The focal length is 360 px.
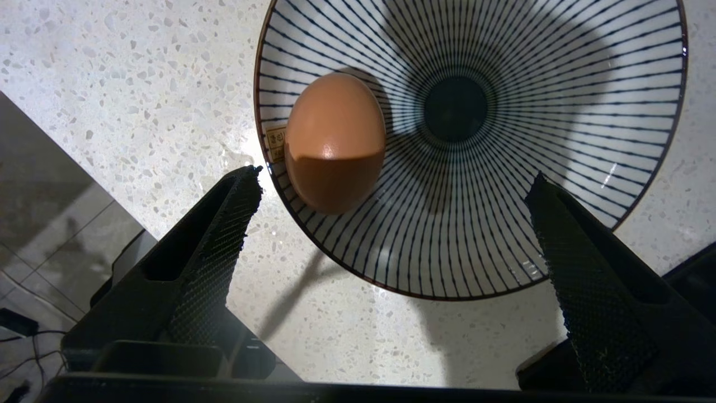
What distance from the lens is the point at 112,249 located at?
1079 mm

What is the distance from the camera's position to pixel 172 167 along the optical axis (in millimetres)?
188

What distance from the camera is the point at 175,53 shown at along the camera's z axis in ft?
0.567

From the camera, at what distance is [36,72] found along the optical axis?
0.569 feet

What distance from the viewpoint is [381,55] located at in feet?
0.541

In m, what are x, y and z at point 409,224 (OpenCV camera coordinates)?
(0.027, 0.011, 0.185)

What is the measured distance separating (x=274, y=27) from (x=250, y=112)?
0.048m

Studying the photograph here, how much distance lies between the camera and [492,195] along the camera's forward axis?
18.2 cm

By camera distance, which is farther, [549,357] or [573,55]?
[549,357]

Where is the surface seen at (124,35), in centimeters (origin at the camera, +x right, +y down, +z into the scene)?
(-11.0, -8.0, 17.0)

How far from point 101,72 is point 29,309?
54.14 inches

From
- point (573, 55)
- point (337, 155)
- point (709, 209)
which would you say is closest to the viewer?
point (337, 155)

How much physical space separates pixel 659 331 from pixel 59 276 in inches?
56.32

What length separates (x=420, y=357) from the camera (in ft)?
0.746

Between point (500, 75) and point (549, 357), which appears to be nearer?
point (500, 75)

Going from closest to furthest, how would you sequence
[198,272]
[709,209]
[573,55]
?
1. [198,272]
2. [573,55]
3. [709,209]

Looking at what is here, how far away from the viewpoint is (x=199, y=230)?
3.65 inches

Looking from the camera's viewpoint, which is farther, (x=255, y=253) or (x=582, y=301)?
(x=255, y=253)

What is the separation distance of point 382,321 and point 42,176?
3.979 ft

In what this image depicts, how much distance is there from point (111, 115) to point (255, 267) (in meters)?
0.107

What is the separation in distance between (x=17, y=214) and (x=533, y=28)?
138.7 centimetres

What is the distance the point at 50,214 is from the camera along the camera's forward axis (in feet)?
3.424

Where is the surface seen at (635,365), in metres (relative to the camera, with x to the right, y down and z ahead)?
(0.055, 0.032, 0.070)
